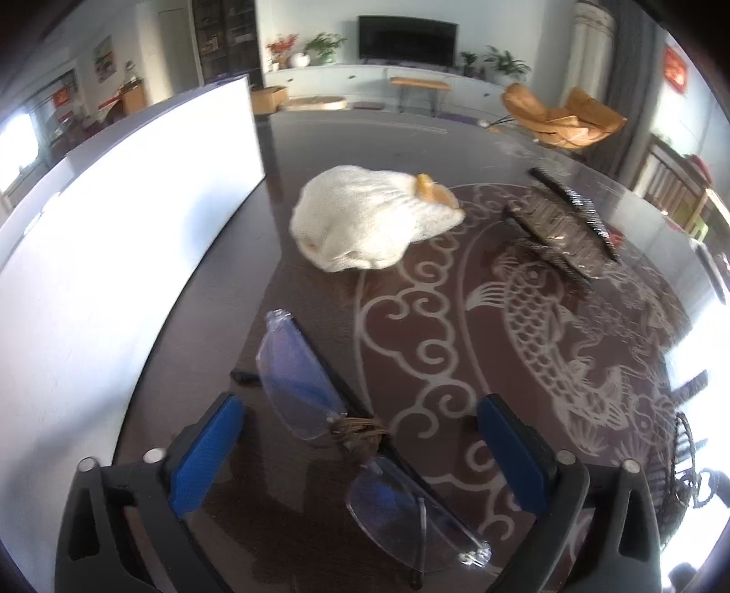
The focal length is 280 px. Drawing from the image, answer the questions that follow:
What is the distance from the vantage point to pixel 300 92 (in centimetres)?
194.5

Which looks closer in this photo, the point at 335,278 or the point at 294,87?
the point at 335,278

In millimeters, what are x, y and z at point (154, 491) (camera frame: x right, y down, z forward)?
(-51, 45, 46)

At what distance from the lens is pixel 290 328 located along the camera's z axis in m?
0.122

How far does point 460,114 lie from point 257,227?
256.0 centimetres

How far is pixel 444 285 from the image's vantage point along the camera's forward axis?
5.50 inches

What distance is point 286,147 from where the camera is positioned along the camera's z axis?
0.835 feet

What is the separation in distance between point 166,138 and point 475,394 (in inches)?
7.47

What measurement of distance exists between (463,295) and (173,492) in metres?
0.145

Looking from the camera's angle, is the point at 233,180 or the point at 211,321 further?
the point at 233,180

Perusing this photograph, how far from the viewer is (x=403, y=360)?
0.383ft

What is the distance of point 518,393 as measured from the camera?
0.105m

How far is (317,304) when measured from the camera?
13.3 centimetres

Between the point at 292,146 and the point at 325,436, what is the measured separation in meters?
0.277

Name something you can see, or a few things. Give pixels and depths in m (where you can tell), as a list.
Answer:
- dark glass table (411, 137)
- long white box (114, 251)
- white knitted cloth (370, 219): 0.124 m

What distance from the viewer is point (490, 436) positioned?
0.087m

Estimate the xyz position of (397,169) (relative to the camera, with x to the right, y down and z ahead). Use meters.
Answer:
(0.034, -0.123, 0.217)

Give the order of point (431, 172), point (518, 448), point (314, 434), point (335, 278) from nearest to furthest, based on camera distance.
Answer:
point (518, 448)
point (314, 434)
point (335, 278)
point (431, 172)
